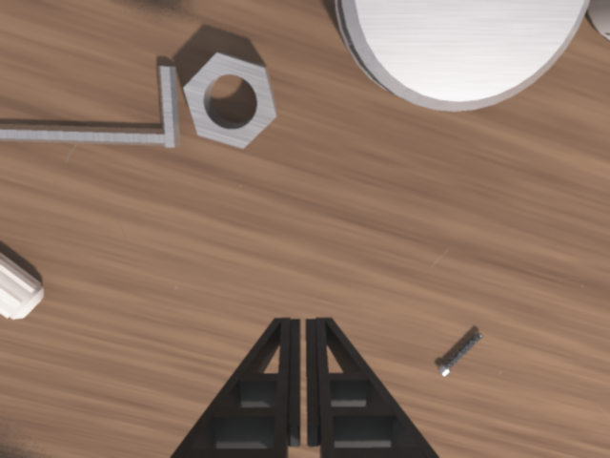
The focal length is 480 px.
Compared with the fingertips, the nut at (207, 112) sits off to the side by 37 millimeters to the left.
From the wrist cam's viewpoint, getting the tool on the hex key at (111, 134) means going up.
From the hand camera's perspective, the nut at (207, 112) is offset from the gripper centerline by 22 millimeters up.
